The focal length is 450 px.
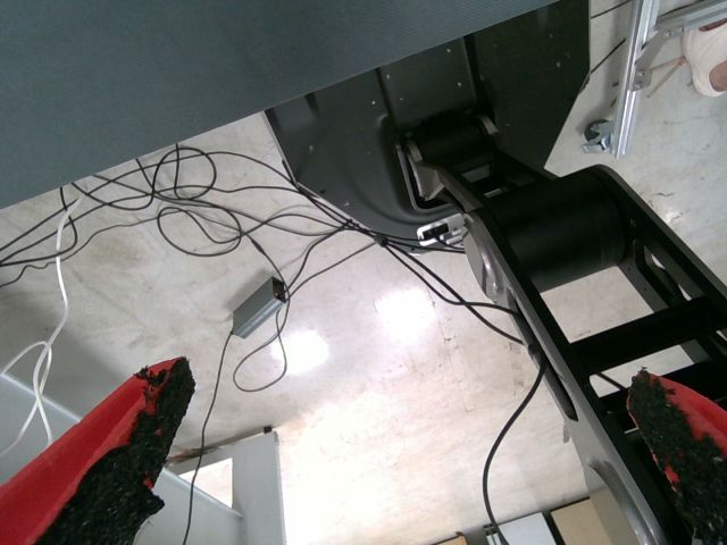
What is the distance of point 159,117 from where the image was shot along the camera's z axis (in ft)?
0.546

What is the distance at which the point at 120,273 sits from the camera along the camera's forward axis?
3.443 ft

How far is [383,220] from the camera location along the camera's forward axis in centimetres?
91.6

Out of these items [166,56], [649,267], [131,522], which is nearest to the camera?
[131,522]

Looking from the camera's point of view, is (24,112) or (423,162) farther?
(423,162)

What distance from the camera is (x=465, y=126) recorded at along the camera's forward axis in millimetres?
824

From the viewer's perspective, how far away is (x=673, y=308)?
1.296 feet

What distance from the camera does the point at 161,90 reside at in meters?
0.160

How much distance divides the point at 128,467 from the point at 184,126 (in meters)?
0.138

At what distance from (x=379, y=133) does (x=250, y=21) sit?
72.2 cm

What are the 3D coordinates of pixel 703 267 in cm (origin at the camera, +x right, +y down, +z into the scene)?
(31.0, -1.0, 40.9)

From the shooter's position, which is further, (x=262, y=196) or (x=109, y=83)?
(x=262, y=196)

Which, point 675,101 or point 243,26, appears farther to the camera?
point 675,101

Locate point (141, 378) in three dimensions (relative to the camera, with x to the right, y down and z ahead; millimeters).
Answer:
(-43, 19, 82)

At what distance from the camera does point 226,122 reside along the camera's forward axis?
6.89 inches

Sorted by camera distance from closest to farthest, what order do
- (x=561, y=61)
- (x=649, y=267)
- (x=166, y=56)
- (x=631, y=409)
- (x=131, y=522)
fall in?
(x=131, y=522) < (x=631, y=409) < (x=166, y=56) < (x=649, y=267) < (x=561, y=61)

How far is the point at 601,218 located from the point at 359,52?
389 mm

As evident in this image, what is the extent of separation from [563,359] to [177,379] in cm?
36.0

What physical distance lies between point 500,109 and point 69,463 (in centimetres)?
92.1

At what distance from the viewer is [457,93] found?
0.836 metres

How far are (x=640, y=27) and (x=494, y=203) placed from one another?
29.15 inches

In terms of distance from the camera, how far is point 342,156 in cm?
85.5

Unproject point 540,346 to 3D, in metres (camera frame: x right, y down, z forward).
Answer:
(0.168, 0.068, 0.439)
